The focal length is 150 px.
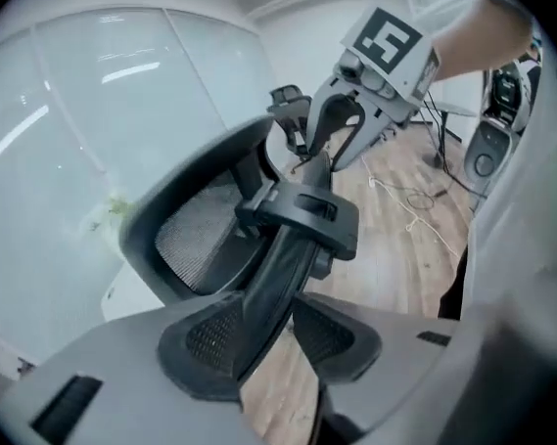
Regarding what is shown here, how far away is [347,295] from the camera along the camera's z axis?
795 millimetres

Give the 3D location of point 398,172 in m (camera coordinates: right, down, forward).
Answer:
(1.332, -0.549, 1.350)

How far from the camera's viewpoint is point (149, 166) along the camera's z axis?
63.1cm

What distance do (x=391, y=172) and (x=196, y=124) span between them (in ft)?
6.302

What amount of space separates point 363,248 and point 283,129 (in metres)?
1.450

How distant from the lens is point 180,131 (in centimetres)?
77.3

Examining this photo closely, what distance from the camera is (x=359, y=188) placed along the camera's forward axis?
1.379 m

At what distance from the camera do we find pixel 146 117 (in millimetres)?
558

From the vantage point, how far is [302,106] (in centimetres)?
116.5

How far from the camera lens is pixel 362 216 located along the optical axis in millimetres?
1146

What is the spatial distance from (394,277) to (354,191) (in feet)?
2.934

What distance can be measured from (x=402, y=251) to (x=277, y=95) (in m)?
1.649

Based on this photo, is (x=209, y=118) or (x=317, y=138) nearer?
(x=317, y=138)

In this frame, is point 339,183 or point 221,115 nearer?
point 221,115

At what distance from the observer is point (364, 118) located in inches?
5.55

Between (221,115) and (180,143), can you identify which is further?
(221,115)

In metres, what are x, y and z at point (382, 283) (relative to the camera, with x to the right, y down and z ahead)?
(0.633, 0.364, 0.764)
